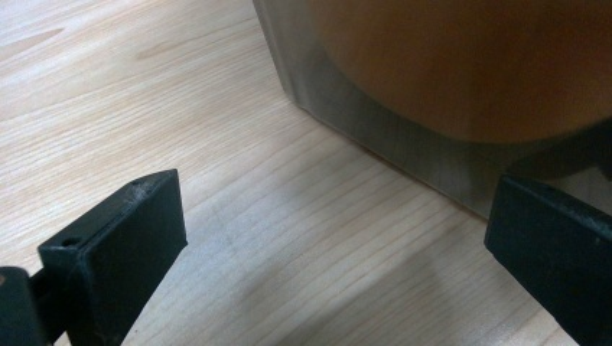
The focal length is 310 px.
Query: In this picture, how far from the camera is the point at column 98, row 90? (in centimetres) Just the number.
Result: 17.4
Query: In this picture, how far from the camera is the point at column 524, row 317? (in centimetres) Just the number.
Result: 11.2
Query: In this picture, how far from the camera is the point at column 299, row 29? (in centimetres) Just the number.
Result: 11.0
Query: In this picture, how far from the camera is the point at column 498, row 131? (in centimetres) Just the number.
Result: 8.8
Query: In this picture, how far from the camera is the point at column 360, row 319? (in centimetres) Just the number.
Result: 11.6
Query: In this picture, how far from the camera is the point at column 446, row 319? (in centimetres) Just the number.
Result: 11.4
